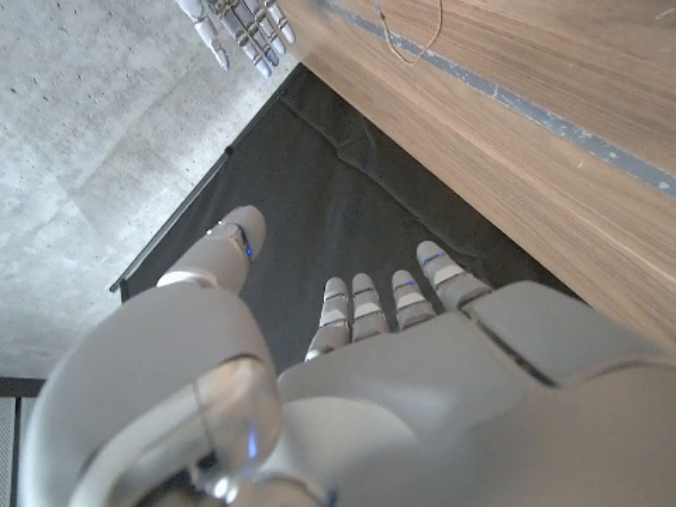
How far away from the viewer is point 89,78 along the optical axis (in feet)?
2.538

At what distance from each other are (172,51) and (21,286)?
857mm

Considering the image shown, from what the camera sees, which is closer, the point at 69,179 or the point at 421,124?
the point at 421,124

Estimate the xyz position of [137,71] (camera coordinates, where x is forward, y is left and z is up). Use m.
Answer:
(0.819, 0.532, 0.443)

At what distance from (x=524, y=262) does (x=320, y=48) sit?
1.857ft

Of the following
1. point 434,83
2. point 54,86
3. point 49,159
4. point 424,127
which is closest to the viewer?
point 434,83

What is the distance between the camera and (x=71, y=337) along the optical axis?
119.9cm

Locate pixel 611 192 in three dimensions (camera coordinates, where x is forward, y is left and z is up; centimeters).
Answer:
(28.4, -23.8, 4.9)

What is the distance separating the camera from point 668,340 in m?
0.355

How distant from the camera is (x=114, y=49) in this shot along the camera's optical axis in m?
0.768

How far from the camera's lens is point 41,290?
3.362 feet

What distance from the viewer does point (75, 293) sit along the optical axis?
1097 millimetres

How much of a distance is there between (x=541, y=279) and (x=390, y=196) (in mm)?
292

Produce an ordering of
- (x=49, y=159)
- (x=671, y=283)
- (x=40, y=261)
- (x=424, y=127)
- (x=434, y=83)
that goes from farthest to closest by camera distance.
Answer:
(x=40, y=261), (x=49, y=159), (x=424, y=127), (x=434, y=83), (x=671, y=283)

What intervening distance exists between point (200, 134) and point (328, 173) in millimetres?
529

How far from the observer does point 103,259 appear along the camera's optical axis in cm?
108.0

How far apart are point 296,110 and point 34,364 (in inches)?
53.52

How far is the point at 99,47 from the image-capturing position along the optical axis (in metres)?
0.751

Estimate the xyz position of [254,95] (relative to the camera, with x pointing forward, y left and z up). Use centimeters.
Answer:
(102.8, 27.6, 47.6)

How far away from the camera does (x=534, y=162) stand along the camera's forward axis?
343 millimetres

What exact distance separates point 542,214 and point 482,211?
15.1cm

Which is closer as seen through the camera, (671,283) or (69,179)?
(671,283)

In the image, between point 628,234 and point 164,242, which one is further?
point 164,242
